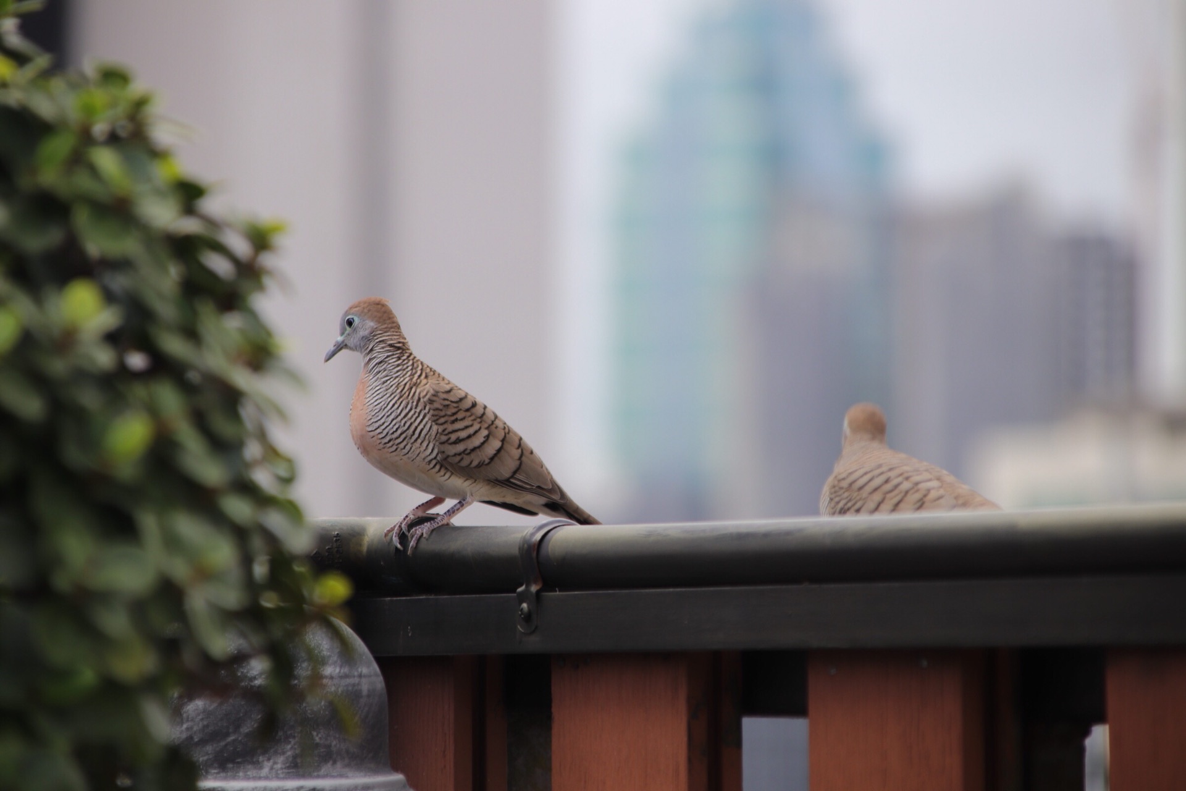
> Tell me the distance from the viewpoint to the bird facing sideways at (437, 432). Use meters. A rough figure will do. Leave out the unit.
1.21
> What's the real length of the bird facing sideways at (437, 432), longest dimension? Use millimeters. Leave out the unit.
200
